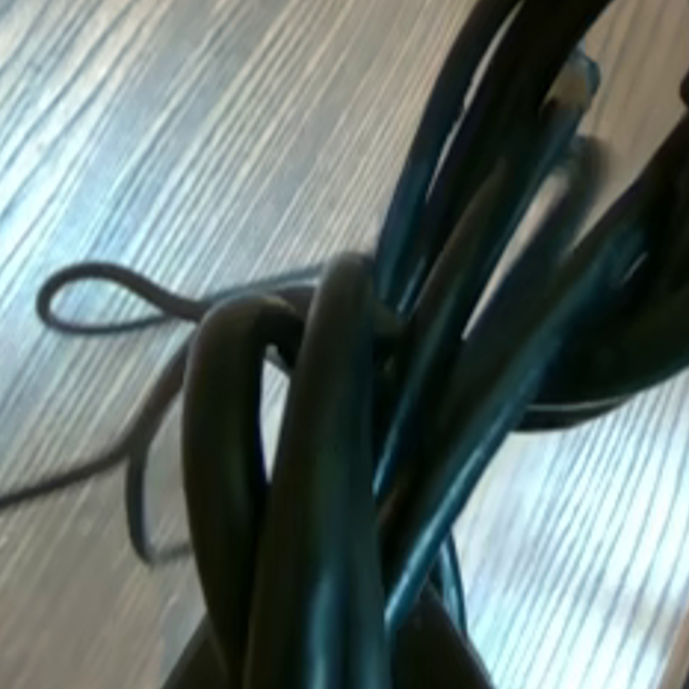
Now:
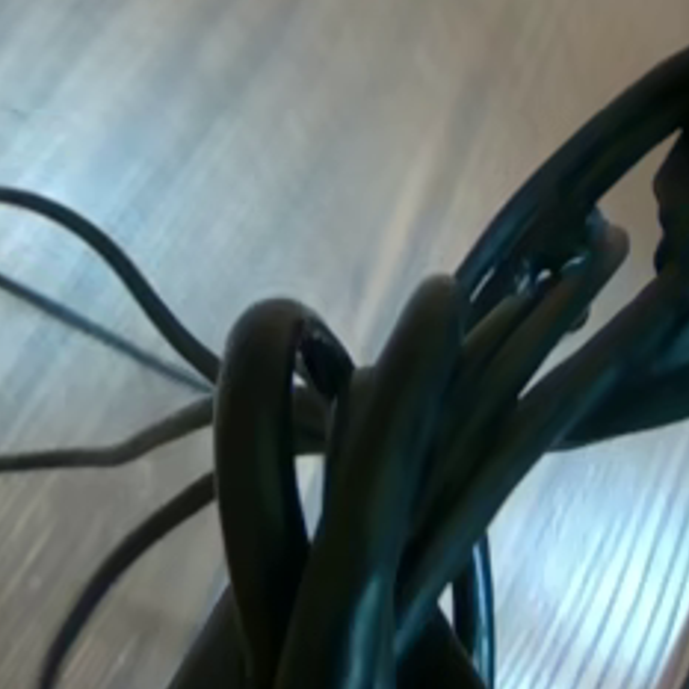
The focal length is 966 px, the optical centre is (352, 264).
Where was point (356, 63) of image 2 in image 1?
[368, 5]
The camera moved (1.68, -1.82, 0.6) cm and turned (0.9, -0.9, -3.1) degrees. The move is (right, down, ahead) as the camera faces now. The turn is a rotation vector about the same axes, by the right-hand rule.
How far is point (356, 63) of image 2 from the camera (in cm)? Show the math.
In image 1: (368, 5)
Lens distortion: small
With the camera's turn undone = (368, 5) rotated by (-0.9, 0.9, 3.1) degrees = (397, 23)
Shift in x = 397 - 356 = 41 px
Pixels from centre = 397 - 352 = 45 px
Depth = (focal length · move right - pixels from centre · move ahead) / shift = (966 · 1.68 - 45 · 0.6) / 41 = (1622.88 - 27) / 41 = 1595.88 / 41 = 38.9 cm
